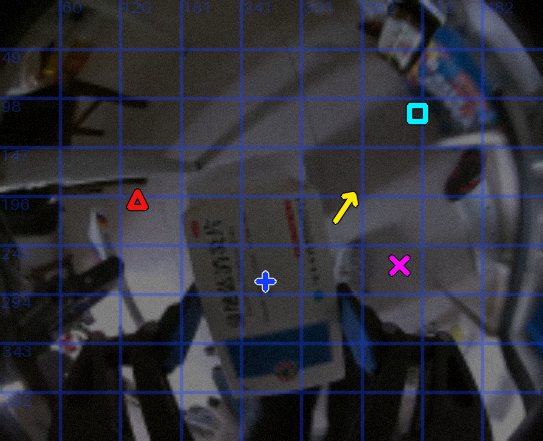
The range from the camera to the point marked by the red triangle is 77 cm.
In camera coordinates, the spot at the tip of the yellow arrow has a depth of 56 cm.
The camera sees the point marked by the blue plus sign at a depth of 10 cm.
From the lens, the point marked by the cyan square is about 45 cm away.
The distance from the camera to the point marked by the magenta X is 56 cm.
